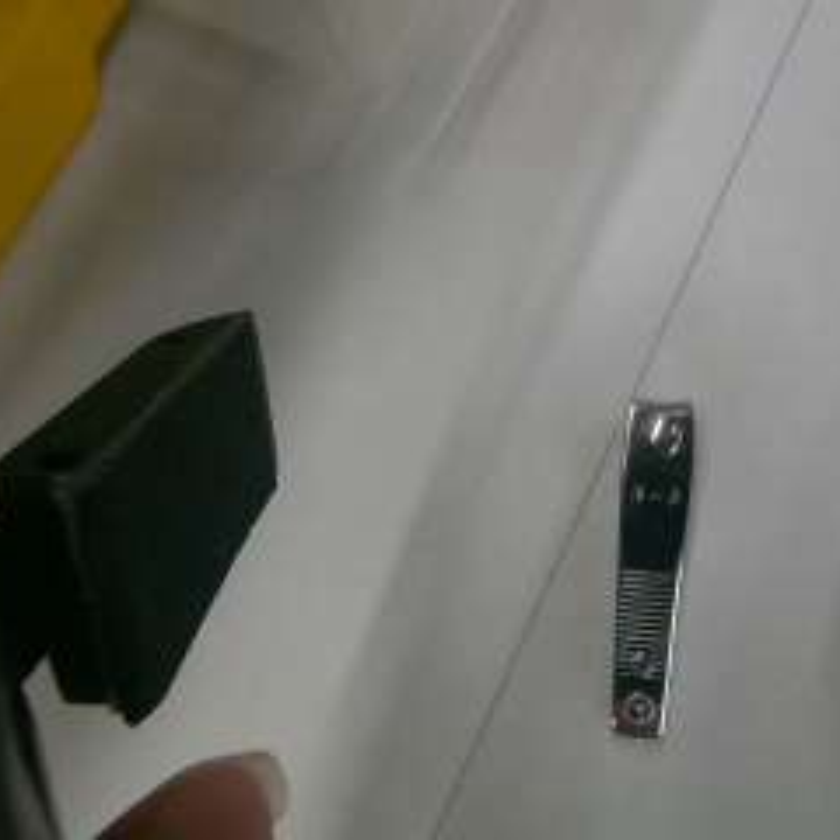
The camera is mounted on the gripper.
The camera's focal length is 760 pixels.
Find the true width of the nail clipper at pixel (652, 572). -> roughly 10mm
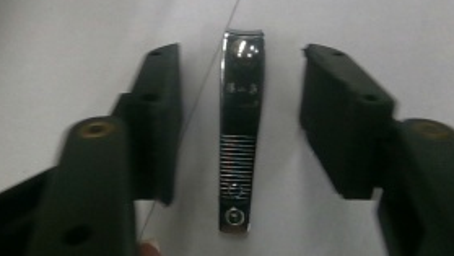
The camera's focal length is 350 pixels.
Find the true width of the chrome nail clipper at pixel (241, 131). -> roughly 11mm
